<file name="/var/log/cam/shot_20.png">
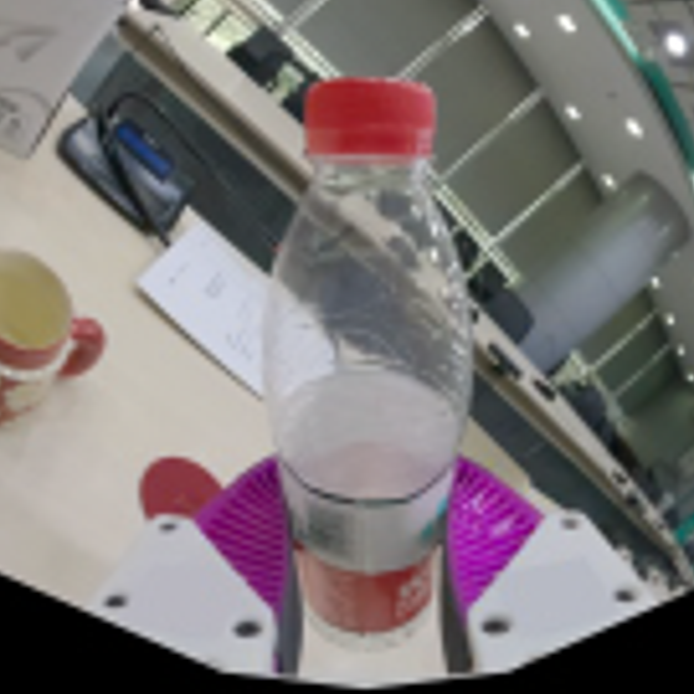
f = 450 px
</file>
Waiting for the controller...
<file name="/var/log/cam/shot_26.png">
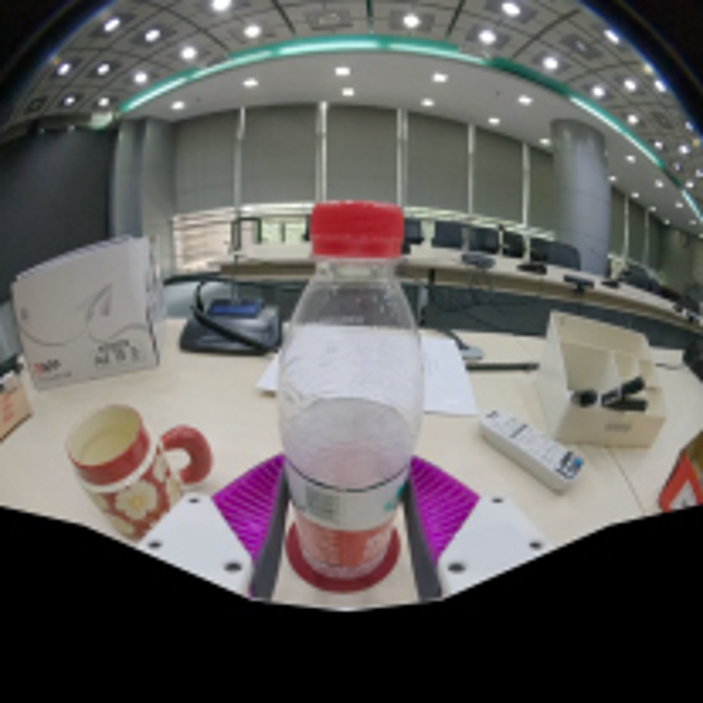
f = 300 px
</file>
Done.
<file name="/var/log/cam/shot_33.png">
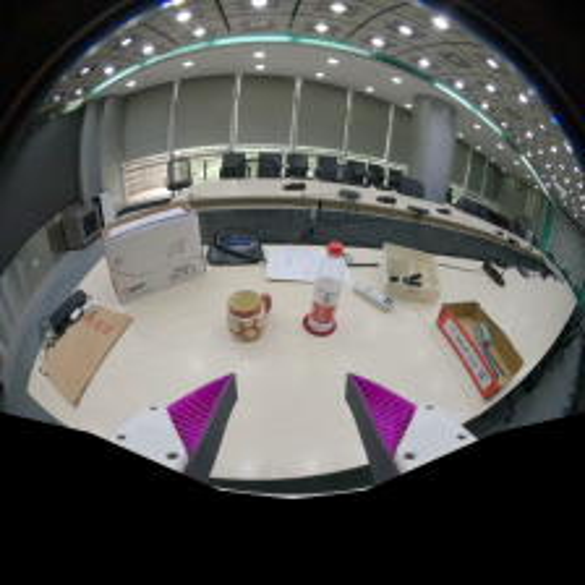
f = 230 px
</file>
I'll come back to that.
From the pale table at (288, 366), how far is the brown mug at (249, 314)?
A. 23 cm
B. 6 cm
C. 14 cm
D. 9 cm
C. 14 cm
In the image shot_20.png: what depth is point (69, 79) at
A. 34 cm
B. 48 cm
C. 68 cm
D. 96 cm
A. 34 cm
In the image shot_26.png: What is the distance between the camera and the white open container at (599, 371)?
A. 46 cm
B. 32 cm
B. 32 cm
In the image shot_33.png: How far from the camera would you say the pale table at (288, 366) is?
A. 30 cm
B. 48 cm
B. 48 cm
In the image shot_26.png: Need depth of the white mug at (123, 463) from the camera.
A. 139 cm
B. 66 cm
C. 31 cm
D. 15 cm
D. 15 cm
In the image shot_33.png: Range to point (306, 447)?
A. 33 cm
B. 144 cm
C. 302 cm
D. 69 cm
A. 33 cm
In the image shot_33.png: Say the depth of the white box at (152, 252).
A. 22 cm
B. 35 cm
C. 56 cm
C. 56 cm
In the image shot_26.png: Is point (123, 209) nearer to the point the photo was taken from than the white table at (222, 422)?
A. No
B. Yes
A. No
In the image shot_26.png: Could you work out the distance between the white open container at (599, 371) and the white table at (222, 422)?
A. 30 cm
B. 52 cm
B. 52 cm
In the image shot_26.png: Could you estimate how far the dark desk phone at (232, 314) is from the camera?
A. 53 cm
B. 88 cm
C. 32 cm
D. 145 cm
A. 53 cm
